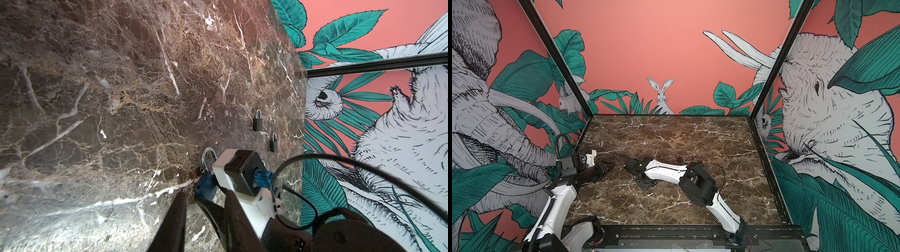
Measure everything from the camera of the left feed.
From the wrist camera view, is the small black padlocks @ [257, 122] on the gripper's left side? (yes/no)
No.

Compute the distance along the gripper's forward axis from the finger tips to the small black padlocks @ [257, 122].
291 mm.

